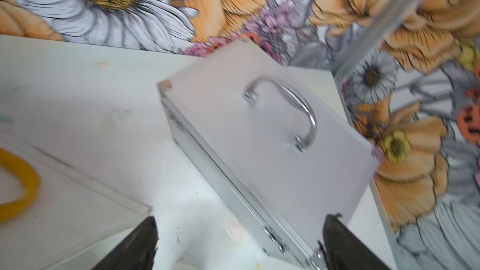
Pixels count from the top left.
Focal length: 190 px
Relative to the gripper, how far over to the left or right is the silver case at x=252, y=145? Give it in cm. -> right: 1.3 cm
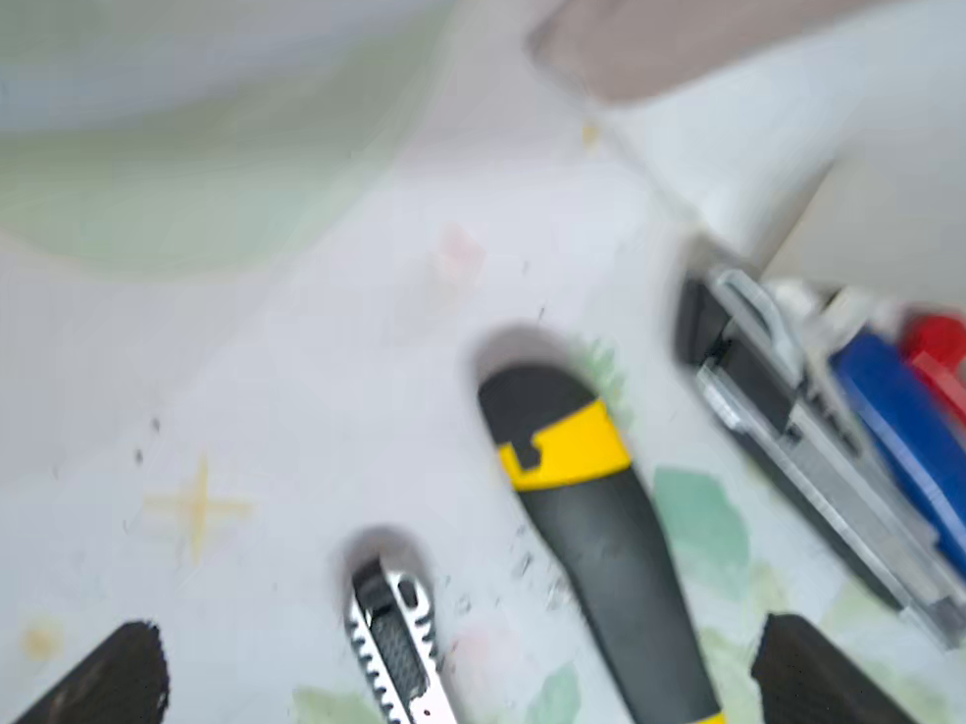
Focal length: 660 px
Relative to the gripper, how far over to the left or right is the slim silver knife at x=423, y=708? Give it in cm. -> left: 1.5 cm
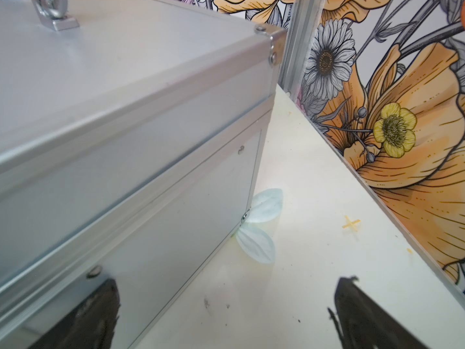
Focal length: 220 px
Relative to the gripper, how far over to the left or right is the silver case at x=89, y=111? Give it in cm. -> left: 4.1 cm
